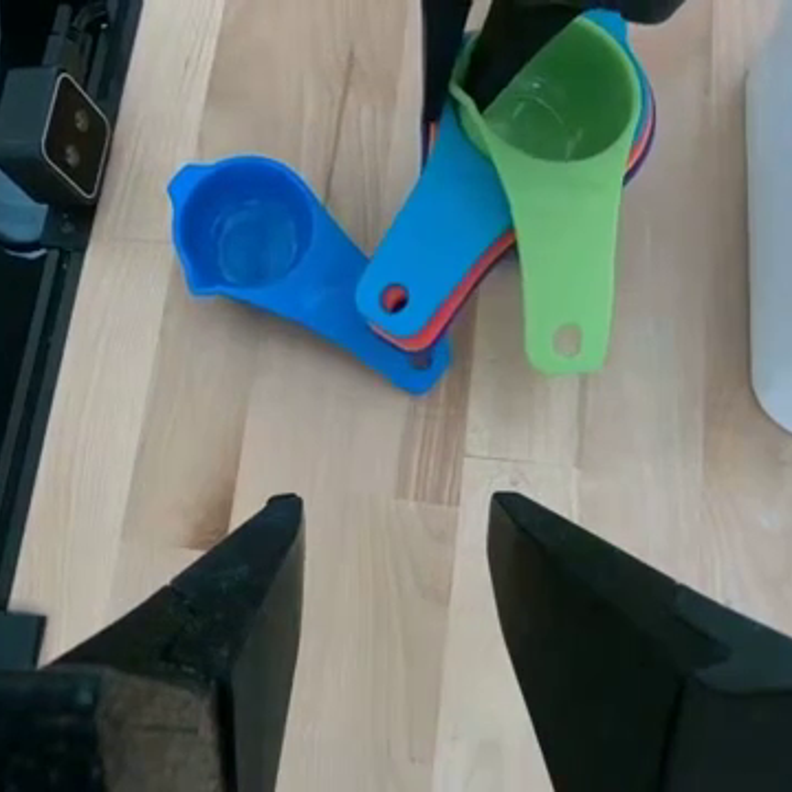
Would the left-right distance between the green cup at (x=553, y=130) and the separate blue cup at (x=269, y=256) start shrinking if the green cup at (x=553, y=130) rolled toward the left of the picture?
yes
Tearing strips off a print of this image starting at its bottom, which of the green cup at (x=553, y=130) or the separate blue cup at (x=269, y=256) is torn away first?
the separate blue cup
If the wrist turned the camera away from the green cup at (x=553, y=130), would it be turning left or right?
left
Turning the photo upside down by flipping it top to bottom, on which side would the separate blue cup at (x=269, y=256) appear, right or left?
left
